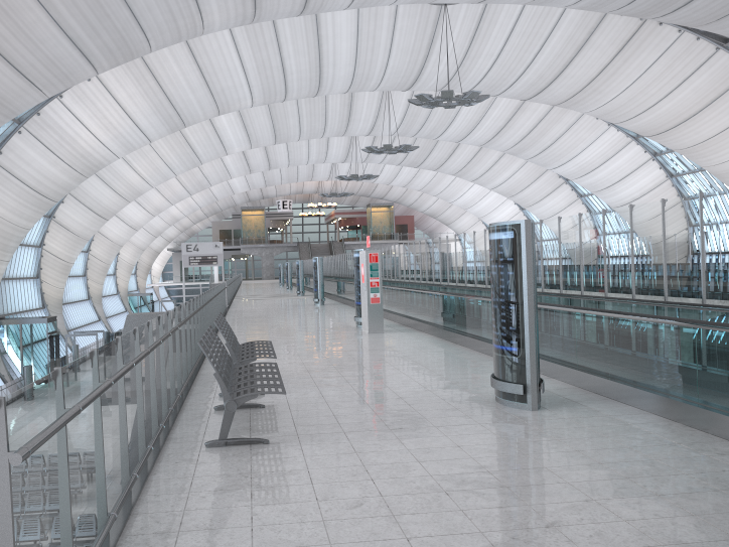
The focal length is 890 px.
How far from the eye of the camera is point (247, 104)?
50942 mm

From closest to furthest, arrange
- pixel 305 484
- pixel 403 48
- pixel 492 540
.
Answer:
pixel 492 540 < pixel 305 484 < pixel 403 48

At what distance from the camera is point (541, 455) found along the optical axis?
6.76 m

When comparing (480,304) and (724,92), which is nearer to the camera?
(480,304)

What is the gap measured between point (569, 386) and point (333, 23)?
121ft

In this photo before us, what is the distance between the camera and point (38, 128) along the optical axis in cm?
4398

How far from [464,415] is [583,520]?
3.60m

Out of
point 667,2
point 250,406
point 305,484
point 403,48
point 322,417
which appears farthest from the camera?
point 403,48

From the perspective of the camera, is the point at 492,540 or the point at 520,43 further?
the point at 520,43

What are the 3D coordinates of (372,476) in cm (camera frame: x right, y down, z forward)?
(5, 143, 630)

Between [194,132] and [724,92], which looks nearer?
[724,92]

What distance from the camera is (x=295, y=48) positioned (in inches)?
1794

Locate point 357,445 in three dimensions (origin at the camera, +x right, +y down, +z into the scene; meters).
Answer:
(-0.05, 1.42, 7.40)

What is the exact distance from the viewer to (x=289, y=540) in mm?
4908

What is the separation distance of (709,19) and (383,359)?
93.7ft

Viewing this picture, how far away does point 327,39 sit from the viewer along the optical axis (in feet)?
149

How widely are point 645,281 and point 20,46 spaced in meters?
23.2

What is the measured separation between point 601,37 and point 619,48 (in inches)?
55.1

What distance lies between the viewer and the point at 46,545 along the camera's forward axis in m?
3.83

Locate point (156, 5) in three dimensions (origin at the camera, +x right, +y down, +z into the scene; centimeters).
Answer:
(-690, -890, 2962)

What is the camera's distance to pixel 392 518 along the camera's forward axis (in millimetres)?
5254

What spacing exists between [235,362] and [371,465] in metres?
4.09

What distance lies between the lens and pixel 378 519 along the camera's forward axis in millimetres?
5247
